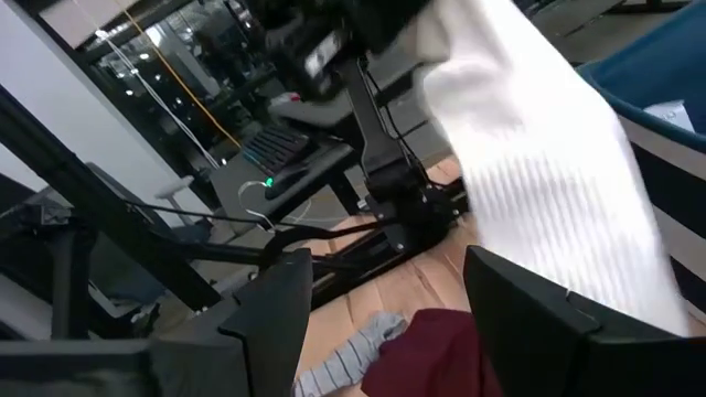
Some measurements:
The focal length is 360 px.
The photo places the surface at (x=98, y=260) at a depth of 1.9 m.
The surface at (x=418, y=254) sits 0.6 m from the camera.
The distance between the lens and the surface at (x=51, y=50) is 2.5 m.
The distance from the camera to the surface at (x=13, y=41) is 2.4 m.
The surface at (x=146, y=287) lies at roughly 1.8 m from the camera.
